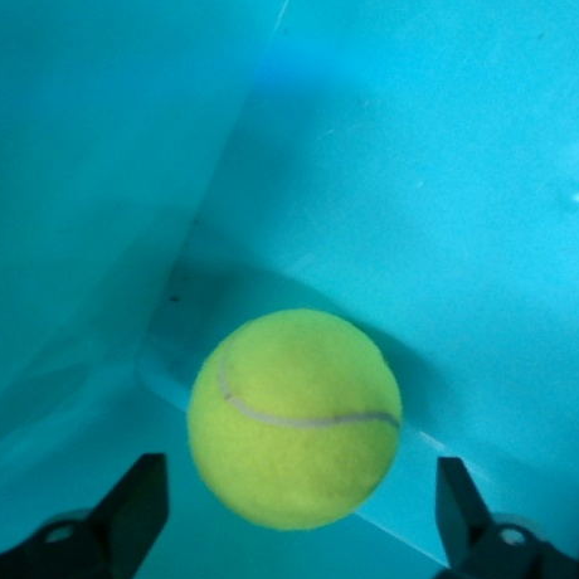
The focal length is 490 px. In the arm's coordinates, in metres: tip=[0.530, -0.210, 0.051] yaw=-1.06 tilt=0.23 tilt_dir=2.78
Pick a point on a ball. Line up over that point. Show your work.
Ball: at (295, 418)
Going straight down, the gripper lands at: (305, 469)
Error right in the picture ≈ -0.001 m
Error up in the picture ≈ 0.022 m
Picture right, in the arm's axes = (cos(yaw), sin(yaw)) = (cos(-1.06), sin(-1.06)) = (0.489, -0.872)
Picture up, in the arm's axes = (-sin(yaw), cos(yaw)) = (0.872, 0.489)
Move = error right * picture right + error up * picture up = -0.001 * (0.489, -0.872) + 0.022 * (0.872, 0.489) = (0.019, 0.012) m
New position = tip + move = (0.530, -0.210) + (0.019, 0.012) = (0.549, -0.198) m
Length of the move = sqrt(0.019^2 + 0.012^2) = 0.022 m
Lined up already (within 0.02 m)? 0.022 >= 0.02, so no
